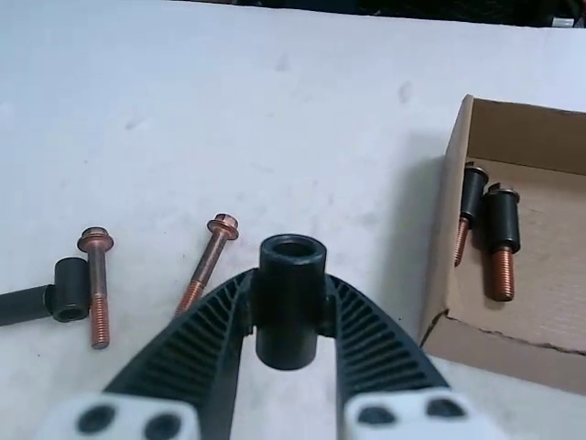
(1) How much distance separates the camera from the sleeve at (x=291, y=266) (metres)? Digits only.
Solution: 0.115
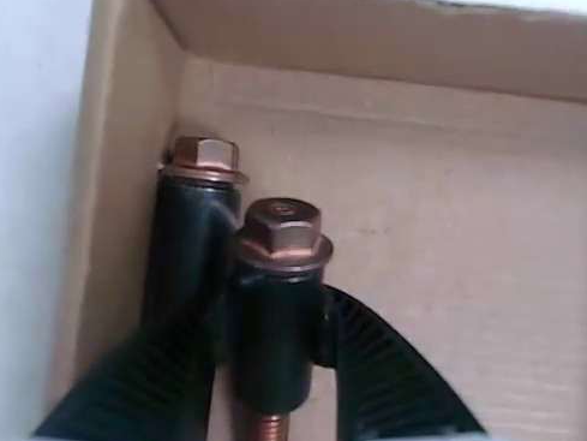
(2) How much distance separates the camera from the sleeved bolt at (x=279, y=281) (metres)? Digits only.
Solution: 0.111
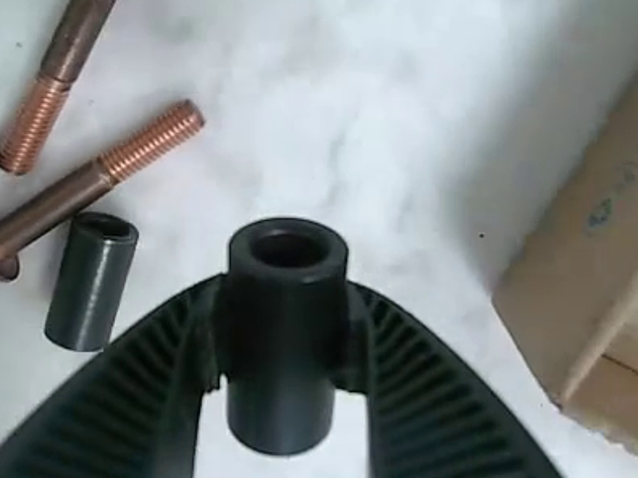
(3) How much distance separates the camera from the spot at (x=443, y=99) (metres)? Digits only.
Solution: 0.187
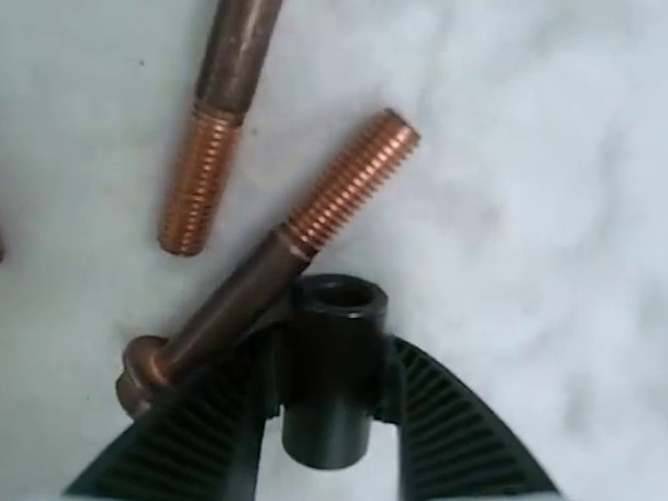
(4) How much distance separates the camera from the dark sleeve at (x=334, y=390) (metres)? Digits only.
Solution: 0.120
